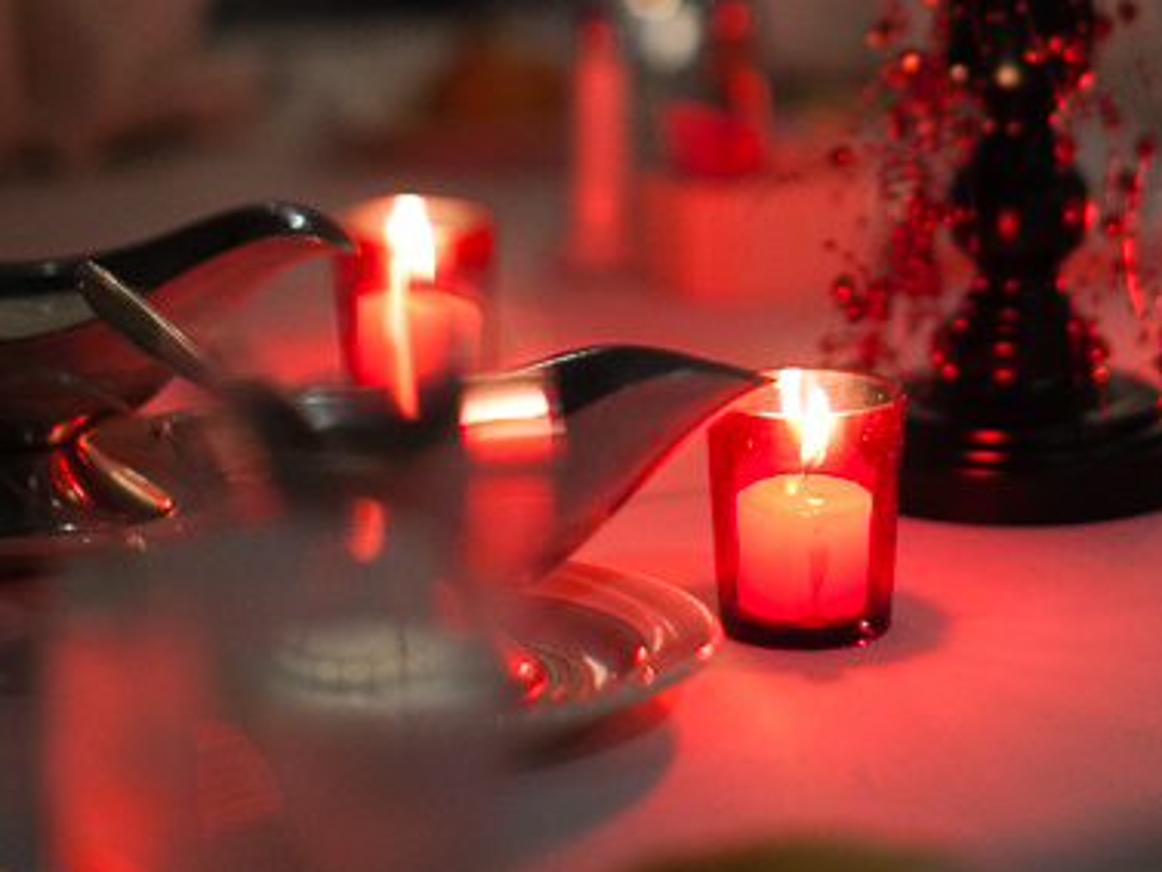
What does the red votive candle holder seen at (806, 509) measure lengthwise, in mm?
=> 65mm
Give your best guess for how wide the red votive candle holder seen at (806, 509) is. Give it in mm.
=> 42mm
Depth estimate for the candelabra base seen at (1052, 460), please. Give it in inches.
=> 36.4in
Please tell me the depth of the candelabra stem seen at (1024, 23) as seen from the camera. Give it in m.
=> 0.937m
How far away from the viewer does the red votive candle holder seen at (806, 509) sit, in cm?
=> 83.3cm
